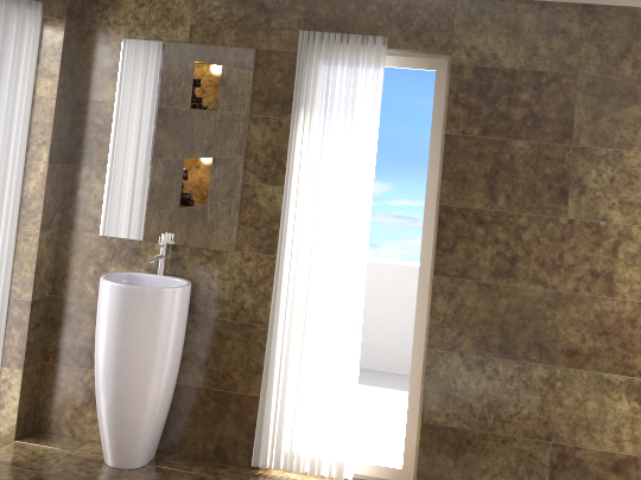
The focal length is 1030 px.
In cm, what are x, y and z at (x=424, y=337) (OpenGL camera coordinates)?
(53, -48, -545)

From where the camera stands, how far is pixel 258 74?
543 cm

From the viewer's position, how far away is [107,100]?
18.5 feet

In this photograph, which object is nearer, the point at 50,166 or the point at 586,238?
the point at 586,238

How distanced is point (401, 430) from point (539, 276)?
1.80m

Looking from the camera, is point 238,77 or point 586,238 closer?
point 586,238

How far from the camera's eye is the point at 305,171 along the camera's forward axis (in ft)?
17.6

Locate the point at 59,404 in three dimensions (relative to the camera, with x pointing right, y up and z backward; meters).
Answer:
(-1.39, -0.85, -5.85)

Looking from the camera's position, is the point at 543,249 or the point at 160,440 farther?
the point at 160,440

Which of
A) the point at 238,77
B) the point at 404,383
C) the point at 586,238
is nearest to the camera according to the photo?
the point at 586,238

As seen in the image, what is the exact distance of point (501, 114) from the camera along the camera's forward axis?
514cm

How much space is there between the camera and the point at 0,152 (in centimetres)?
500

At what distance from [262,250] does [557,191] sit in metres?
1.55

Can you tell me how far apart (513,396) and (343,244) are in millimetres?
1106

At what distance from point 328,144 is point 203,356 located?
4.23ft

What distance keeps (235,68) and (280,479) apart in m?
2.09

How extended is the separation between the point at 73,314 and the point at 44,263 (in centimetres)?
32

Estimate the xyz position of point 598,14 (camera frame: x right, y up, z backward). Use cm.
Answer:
(139, 111, -498)

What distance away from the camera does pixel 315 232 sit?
5.41 metres

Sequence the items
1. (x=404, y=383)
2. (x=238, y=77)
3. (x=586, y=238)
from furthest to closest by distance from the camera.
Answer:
1. (x=404, y=383)
2. (x=238, y=77)
3. (x=586, y=238)

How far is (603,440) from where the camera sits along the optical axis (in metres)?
5.18

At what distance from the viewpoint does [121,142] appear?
5635 mm

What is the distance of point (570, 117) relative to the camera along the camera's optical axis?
5062mm
